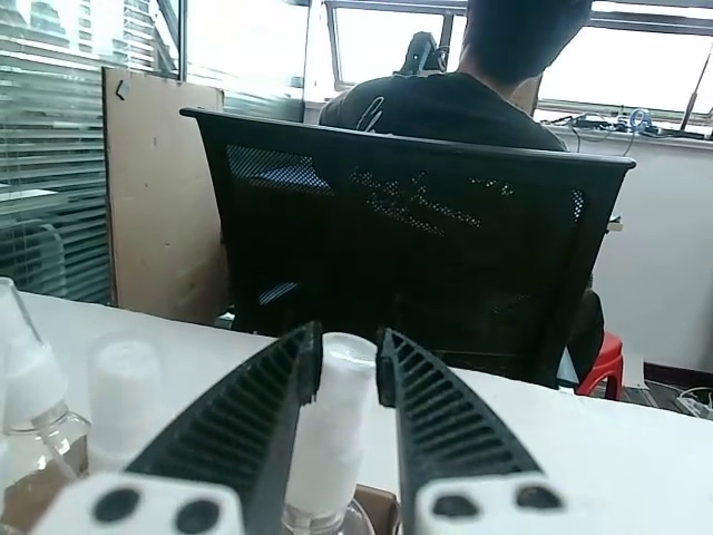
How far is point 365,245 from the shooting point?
0.597m

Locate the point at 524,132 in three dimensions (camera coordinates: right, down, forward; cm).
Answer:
(23.1, -19.9, 73.9)

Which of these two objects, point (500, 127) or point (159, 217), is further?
point (159, 217)

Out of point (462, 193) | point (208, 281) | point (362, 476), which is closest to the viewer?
point (362, 476)

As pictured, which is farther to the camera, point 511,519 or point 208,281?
point 208,281

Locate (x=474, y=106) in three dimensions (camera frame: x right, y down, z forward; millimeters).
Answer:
(158, -238, 741)

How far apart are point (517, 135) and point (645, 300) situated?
1636mm

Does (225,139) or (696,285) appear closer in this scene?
(225,139)

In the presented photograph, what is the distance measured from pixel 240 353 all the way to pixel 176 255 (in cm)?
101.5

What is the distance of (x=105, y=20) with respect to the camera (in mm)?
1070

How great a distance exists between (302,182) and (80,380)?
0.295 meters

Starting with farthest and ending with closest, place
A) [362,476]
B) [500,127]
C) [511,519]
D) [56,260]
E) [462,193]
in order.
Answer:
1. [56,260]
2. [500,127]
3. [462,193]
4. [362,476]
5. [511,519]

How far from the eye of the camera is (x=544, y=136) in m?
0.744

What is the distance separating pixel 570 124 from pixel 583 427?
1820 millimetres

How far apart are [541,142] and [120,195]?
0.895m

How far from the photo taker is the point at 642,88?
1910 millimetres

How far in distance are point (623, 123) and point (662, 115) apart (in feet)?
0.479

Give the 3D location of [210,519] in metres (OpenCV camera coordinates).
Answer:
(-0.022, 0.035, 0.070)

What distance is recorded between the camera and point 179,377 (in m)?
0.408

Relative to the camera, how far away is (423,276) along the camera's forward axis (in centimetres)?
60.7

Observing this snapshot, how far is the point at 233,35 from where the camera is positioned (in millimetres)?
1512

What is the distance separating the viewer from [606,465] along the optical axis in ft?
1.162

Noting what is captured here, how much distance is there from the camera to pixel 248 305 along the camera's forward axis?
27.97 inches
